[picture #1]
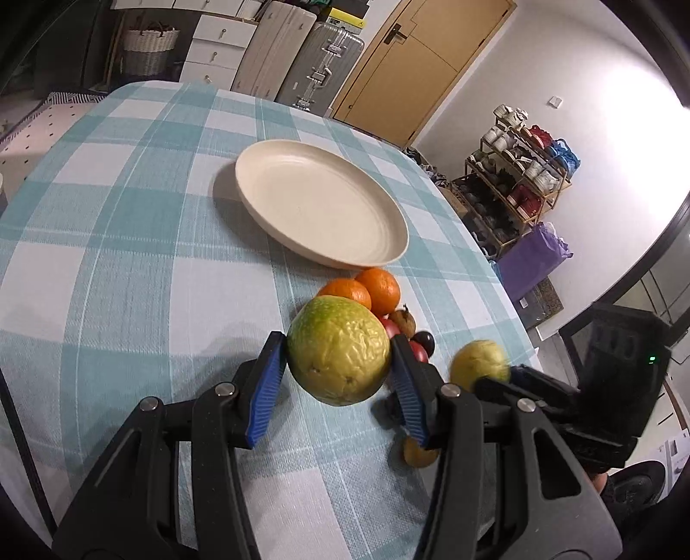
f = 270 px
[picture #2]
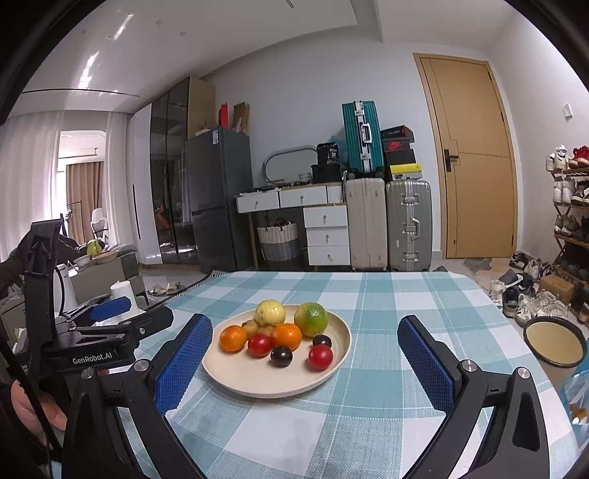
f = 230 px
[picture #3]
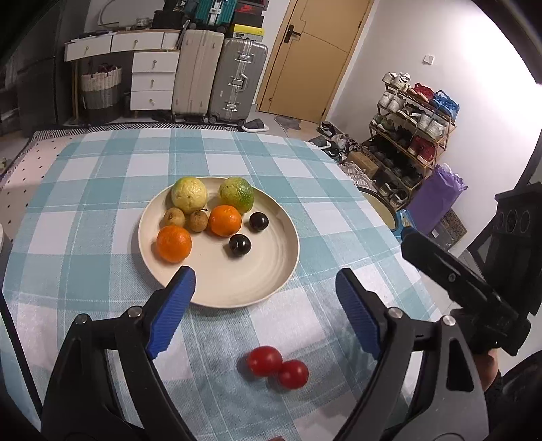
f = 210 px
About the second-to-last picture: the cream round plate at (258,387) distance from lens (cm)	22.4
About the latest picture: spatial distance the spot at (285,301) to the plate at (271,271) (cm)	4.5
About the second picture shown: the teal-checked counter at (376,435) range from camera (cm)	15.0
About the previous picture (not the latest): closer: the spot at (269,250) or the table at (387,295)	table at (387,295)
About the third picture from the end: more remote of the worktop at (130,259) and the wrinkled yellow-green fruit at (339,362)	worktop
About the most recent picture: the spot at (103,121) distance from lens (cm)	120.8
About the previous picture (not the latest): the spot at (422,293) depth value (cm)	41.6
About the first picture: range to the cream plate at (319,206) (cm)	29.9
